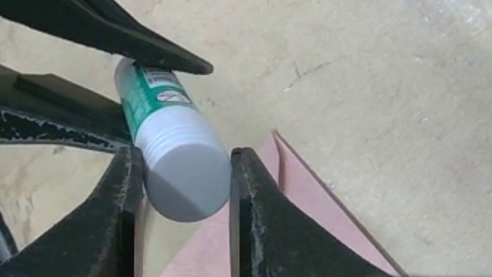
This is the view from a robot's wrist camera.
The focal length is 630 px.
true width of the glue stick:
1.9 cm.
